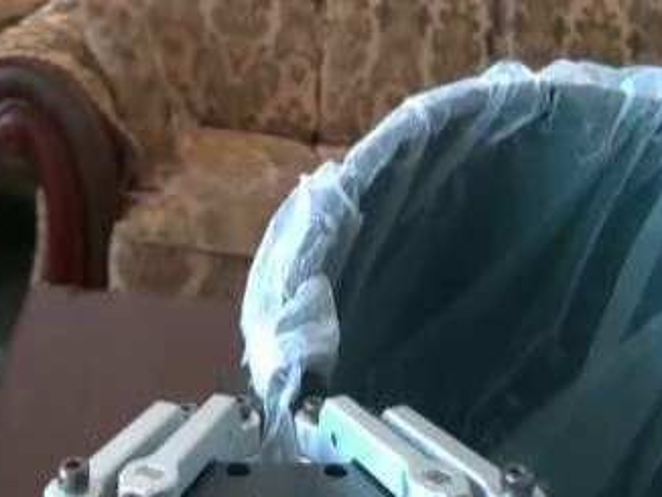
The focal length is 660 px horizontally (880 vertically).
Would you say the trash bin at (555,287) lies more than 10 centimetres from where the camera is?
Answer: Yes
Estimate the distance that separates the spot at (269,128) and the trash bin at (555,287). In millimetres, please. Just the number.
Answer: 1707
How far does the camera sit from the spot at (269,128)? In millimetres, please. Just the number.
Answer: 1929
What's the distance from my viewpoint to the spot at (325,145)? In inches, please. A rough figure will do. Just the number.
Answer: 75
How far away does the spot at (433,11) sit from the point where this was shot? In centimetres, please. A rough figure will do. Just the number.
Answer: 201
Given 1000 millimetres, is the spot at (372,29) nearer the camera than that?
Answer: No
